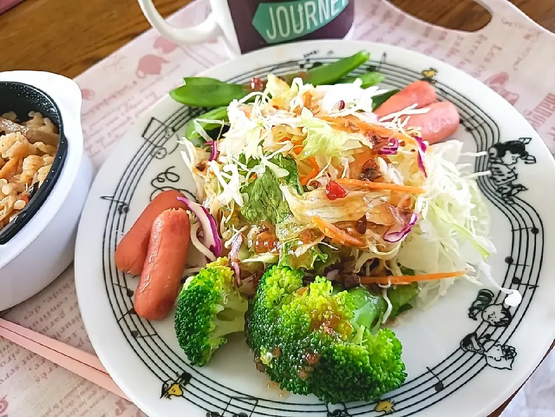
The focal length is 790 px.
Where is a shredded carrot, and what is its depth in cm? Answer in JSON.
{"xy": [410, 278], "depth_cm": 37.5}
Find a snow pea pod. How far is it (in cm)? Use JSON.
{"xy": [208, 94], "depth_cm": 44.9}
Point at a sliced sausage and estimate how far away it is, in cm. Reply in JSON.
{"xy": [163, 265], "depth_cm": 38.3}
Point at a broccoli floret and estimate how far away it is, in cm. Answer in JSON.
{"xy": [321, 339], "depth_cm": 33.6}
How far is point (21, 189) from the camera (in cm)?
41.3
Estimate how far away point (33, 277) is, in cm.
40.3
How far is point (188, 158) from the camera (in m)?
0.435
